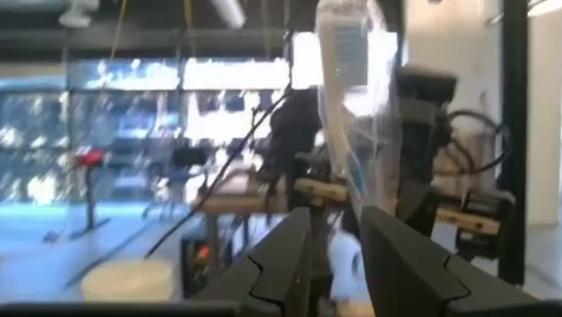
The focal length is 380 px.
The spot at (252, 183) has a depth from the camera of 2.32 meters.
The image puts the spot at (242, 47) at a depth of 4.65 meters.
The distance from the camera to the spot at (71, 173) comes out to 4.84 meters.
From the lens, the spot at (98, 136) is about 4.80 meters away.
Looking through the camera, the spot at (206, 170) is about 4.45 meters away.
